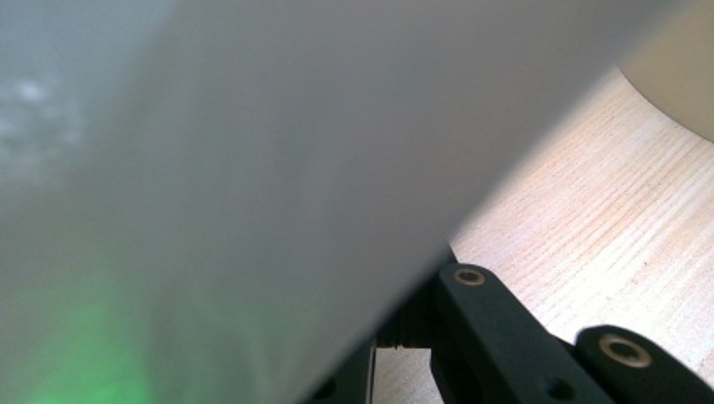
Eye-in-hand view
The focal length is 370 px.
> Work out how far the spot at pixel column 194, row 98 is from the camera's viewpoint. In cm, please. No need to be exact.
The spot at pixel column 194, row 98 sits about 15 cm away.
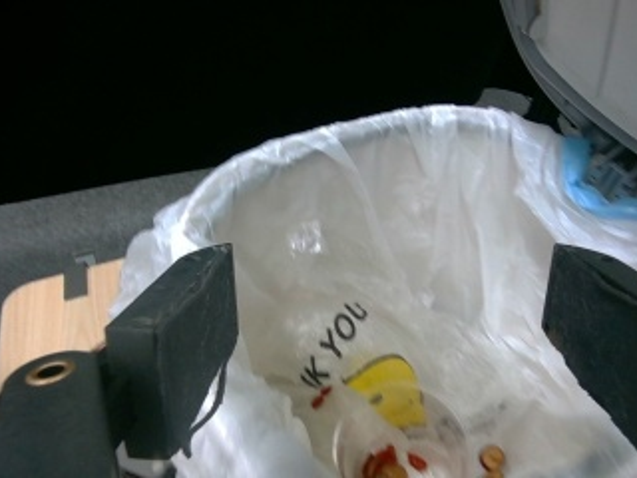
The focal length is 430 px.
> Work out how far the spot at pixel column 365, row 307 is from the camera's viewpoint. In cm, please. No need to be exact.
The spot at pixel column 365, row 307 sits about 27 cm away.
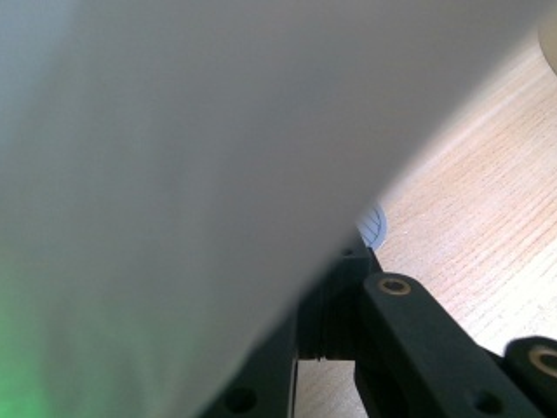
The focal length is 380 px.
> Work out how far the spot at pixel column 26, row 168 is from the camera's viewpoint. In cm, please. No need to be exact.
The spot at pixel column 26, row 168 sits about 13 cm away.
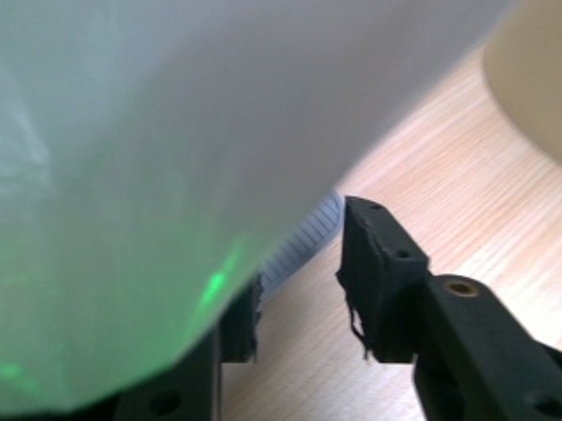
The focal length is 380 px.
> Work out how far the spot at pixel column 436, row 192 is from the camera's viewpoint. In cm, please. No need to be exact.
The spot at pixel column 436, row 192 sits about 17 cm away.
